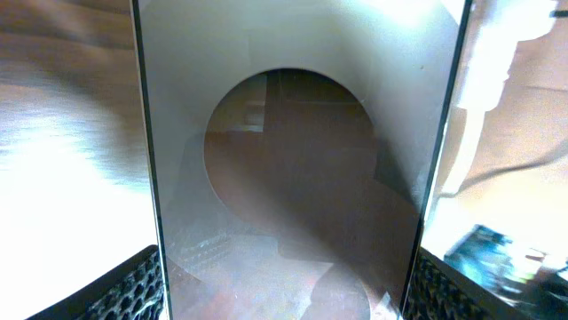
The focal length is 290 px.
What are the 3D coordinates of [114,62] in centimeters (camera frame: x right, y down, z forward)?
(-7.8, -4.4, 13.0)

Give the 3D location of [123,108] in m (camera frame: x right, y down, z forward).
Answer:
(-0.079, -0.025, 0.139)

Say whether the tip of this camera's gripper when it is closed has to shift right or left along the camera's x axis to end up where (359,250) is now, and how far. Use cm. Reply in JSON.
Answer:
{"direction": "right", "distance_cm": 2.1}

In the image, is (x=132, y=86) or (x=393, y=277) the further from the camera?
(x=132, y=86)

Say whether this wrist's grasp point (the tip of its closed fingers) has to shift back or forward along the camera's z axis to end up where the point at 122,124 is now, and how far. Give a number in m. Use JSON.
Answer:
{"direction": "forward", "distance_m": 0.046}

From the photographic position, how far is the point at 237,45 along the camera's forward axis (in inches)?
2.50

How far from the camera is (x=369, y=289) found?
0.280 ft

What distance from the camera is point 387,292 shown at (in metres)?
0.086

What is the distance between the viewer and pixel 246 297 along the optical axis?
0.086 meters

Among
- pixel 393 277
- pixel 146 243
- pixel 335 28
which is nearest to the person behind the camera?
pixel 335 28

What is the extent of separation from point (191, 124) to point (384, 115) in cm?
4.7

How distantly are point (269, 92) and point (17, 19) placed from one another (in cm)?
10.9

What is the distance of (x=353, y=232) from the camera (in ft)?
0.258

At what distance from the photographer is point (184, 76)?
67mm

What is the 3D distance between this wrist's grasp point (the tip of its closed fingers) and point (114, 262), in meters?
0.120

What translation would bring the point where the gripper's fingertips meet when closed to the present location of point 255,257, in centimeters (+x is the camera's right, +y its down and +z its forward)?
(-0.8, -0.6, -1.4)

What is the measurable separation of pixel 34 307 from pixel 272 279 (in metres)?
0.139

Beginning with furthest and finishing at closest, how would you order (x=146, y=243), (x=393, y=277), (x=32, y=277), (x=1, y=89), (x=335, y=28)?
(x=146, y=243)
(x=32, y=277)
(x=1, y=89)
(x=393, y=277)
(x=335, y=28)

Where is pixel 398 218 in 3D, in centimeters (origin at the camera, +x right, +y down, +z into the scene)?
(3.0, 1.6, 7.8)

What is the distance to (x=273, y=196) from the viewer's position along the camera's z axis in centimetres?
7.6

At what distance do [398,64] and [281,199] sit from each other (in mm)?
43

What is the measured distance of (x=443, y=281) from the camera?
0.245 feet

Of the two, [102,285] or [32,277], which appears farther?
[32,277]

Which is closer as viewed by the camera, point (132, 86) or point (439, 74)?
point (439, 74)

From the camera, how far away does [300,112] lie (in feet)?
0.222

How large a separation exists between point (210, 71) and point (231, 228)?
0.041m

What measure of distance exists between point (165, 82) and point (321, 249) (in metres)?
0.059
